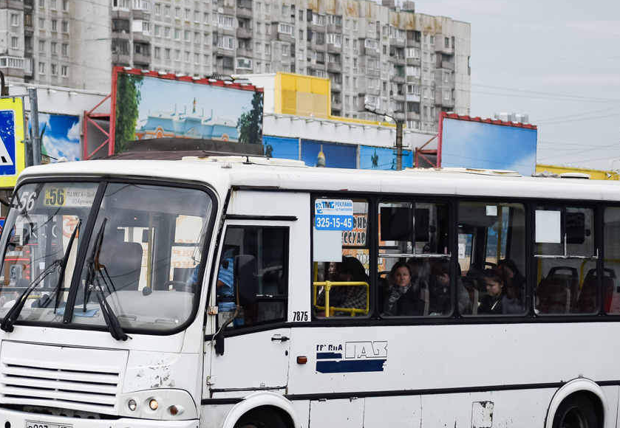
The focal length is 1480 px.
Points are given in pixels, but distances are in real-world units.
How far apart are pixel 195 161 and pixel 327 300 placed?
60.8 inches

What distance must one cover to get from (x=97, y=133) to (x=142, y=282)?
42007 mm

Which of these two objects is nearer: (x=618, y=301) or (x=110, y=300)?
(x=110, y=300)

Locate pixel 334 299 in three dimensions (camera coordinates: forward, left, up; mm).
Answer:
(11994, -197, -691)

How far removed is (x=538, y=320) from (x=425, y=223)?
1595mm

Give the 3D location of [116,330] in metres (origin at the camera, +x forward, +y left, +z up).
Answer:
(10.80, 1.41, -0.85)

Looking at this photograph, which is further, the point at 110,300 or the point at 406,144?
the point at 406,144

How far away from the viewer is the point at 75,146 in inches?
2064

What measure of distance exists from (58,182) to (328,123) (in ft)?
169

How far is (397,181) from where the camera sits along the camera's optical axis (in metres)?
12.5

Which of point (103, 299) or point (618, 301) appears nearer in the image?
point (103, 299)

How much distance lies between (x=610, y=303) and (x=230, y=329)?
4.59 metres

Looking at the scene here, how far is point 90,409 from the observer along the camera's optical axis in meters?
10.8

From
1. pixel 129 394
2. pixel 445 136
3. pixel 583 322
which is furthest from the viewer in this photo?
pixel 445 136

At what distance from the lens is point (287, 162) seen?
40.1 ft

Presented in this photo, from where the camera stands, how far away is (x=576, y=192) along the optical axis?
14.1 metres

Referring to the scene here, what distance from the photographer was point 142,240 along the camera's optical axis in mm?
11149

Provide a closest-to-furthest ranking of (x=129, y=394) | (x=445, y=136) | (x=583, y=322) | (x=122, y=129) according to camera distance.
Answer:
(x=129, y=394) → (x=583, y=322) → (x=122, y=129) → (x=445, y=136)

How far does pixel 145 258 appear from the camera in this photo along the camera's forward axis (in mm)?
11070

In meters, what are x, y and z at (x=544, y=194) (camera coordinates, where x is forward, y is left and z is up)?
(13.78, -2.19, 0.18)

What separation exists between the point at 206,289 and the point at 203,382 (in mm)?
687

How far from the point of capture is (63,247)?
11.4 m

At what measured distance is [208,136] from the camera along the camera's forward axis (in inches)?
1963
